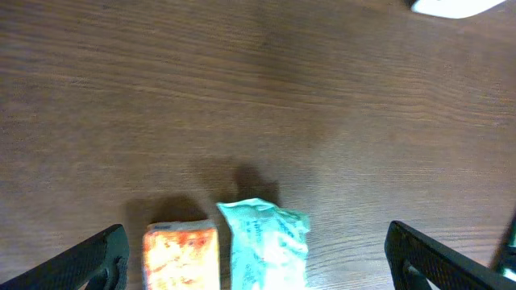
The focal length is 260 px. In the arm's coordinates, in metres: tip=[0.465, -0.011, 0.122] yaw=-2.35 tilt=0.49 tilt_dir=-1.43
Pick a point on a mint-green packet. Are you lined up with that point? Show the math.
Mint-green packet: pixel (269, 228)
Where the gripper would land: (208, 174)
Gap right in the picture ≈ 0.039 m
Gap up in the picture ≈ -0.034 m
Picture right, in the arm's axes = (cos(yaw), sin(yaw)) = (cos(-2.35), sin(-2.35)) = (-0.703, -0.711)
Picture up, in the arm's axes = (-sin(yaw), cos(yaw)) = (0.711, -0.703)
Move = gap right × picture right + gap up × picture up = 0.039 × (-0.703, -0.711) + (-0.034) × (0.711, -0.703) = (-0.052, -0.004) m
New position = tip + move = (0.465, -0.011) + (-0.052, -0.004) = (0.413, -0.015) m
Length of the move = √((-0.052)² + (-0.004)²) = 0.052 m
Lined up (within 0.02 m)? 0.052 ≥ 0.02, so no
